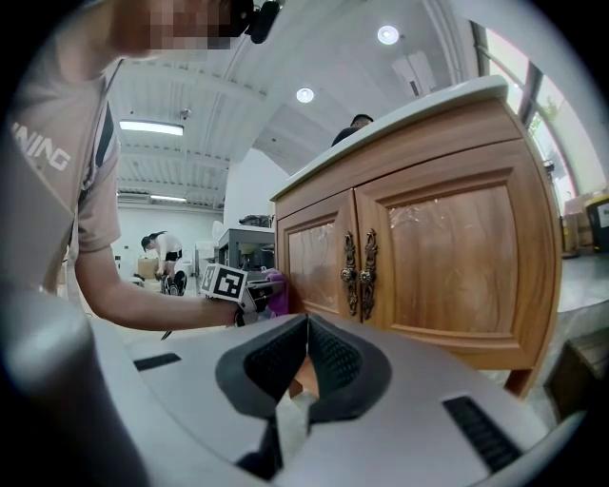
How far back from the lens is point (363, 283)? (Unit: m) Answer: 0.220
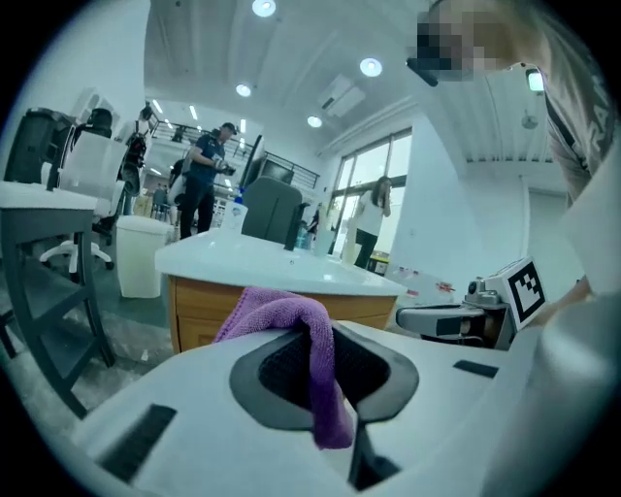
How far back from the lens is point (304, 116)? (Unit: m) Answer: 5.036
